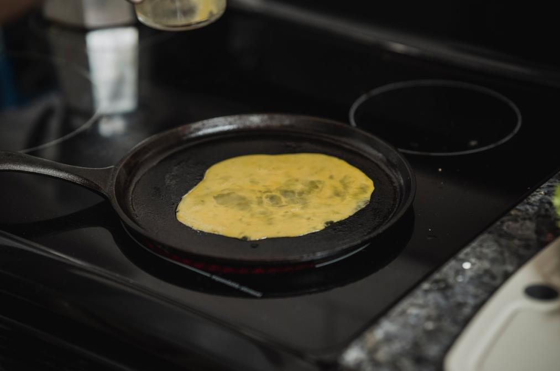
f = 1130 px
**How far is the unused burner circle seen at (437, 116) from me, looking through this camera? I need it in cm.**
113.6 centimetres

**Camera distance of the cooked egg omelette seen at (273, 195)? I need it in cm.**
97.4 centimetres

